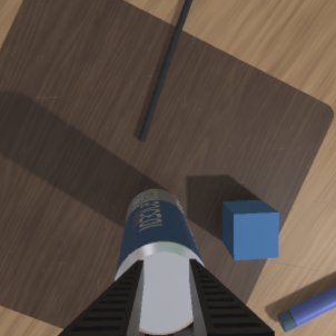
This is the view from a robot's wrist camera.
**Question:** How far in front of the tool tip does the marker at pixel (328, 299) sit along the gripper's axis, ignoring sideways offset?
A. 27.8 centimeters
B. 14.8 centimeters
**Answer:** B

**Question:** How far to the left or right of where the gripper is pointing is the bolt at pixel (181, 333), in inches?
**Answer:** right by 0.6 inches

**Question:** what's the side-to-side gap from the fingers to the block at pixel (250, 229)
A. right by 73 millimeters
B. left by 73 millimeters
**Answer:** A

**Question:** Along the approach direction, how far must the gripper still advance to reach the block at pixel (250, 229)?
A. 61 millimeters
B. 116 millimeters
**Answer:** B

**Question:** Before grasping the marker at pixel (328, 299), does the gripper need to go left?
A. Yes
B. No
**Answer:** B

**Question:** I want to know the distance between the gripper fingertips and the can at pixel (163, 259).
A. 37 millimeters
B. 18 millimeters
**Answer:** B

